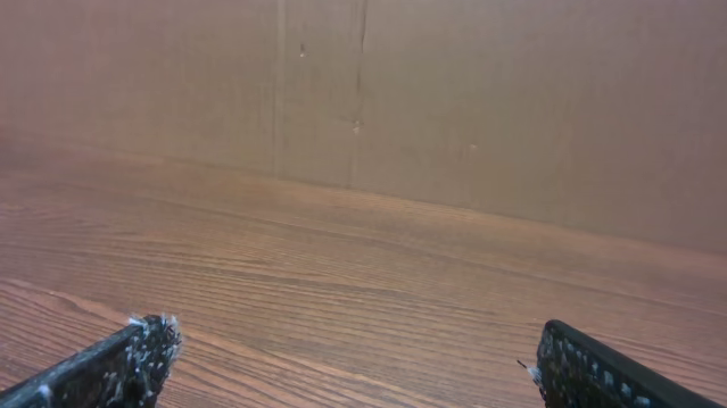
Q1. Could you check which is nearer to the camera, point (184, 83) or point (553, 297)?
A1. Point (553, 297) sits closer.

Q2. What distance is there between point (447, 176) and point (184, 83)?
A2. 19.4 inches

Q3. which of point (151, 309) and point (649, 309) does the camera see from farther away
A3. Point (649, 309) is deeper.

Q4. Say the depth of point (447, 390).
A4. Around 11.8 inches.

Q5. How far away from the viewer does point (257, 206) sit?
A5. Maybe 22.4 inches.

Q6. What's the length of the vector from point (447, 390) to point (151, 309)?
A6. Around 11.1 inches, point to point.

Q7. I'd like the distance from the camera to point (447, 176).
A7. Roughly 24.0 inches.

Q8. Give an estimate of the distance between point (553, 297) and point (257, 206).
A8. Best guess: 16.6 inches.

